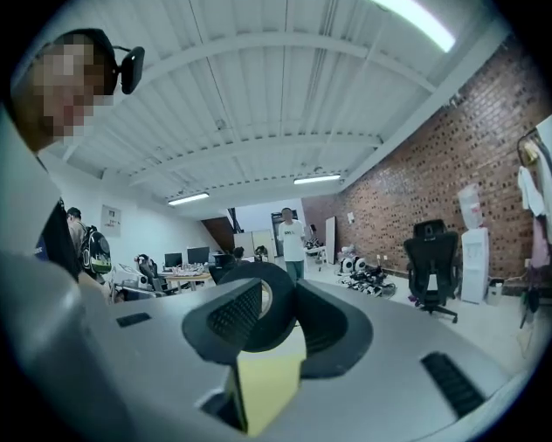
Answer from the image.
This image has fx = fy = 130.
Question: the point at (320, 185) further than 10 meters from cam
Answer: nope

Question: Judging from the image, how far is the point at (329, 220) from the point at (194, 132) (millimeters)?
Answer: roughly 5245 millimeters

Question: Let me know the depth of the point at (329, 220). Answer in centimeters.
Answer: roughly 527.0 centimeters

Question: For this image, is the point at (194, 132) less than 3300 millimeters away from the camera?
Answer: yep

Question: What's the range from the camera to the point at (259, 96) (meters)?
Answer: roughly 1.255 meters

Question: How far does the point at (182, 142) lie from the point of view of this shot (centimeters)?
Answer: roughly 171.8 centimeters

